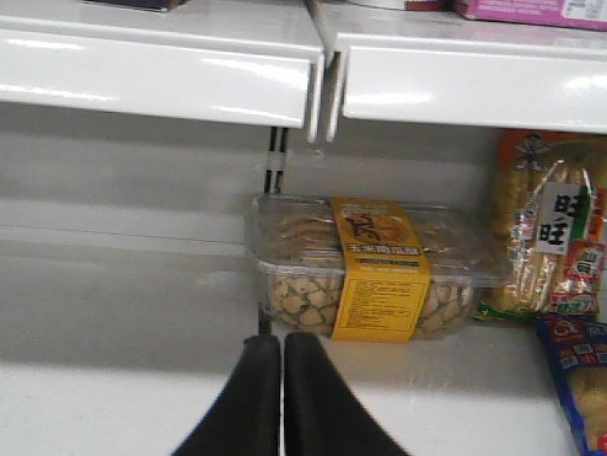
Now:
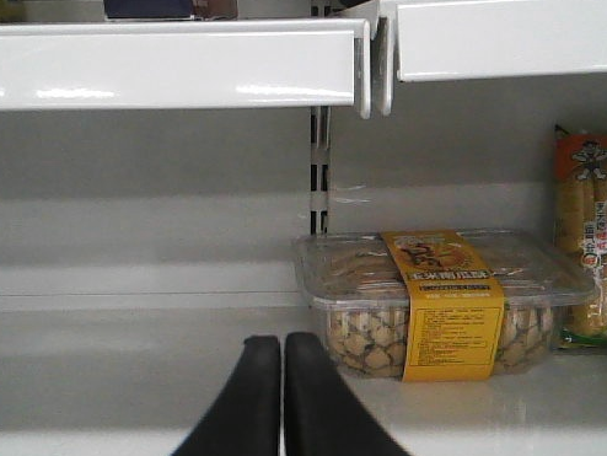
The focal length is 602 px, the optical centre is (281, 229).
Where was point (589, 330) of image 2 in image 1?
[503, 305]
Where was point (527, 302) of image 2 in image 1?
[450, 281]
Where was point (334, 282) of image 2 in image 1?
[280, 244]
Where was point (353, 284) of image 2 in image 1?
[296, 249]
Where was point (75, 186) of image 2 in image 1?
[34, 121]
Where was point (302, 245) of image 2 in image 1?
[255, 203]
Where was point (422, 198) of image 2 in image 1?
[372, 168]
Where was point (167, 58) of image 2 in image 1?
[135, 65]
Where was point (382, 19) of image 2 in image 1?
[337, 52]
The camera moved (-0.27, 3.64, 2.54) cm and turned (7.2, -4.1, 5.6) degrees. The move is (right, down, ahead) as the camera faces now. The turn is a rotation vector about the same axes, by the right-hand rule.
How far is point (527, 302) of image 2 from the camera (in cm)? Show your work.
Same point in image 1: (450, 281)
Lens distortion: small
With the camera's turn undone = (450, 281) rotated by (-7.2, 4.1, -5.6) degrees = (509, 341)
Shift in y = 341 − 302 = 39 px
Pixels from centre = 341 − 229 = 112 px
Depth = (focal length × move down − pixels from centre × move ahead) ÷ shift = (602 × 3.64 − 112 × 2.54) ÷ 39 = (2191.28 − 284.48) ÷ 39 = 1906.8 ÷ 39 = 48.9 cm
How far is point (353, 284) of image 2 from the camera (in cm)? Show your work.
Same point in image 1: (296, 249)
Lens distortion: small
With the camera's turn undone = (296, 249) rotated by (-7.2, 4.1, -5.6) degrees = (345, 322)
Shift in y = 322 − 284 = 38 px
Pixels from centre = 322 − 229 = 93 px
Depth = (focal length × move down − pixels from centre × move ahead) ÷ shift = (602 × 3.64 − 93 × 2.54) ÷ 38 = (2191.28 − 236.22) ÷ 38 = 1955.06 ÷ 38 = 51.4 cm
